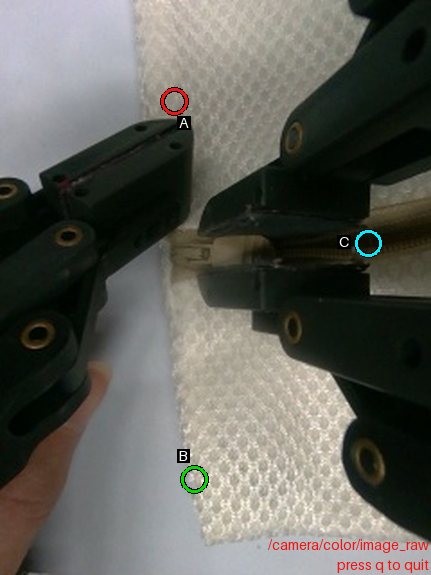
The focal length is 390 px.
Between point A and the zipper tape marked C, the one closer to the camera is the zipper tape marked C.
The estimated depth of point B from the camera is 118 millimeters.
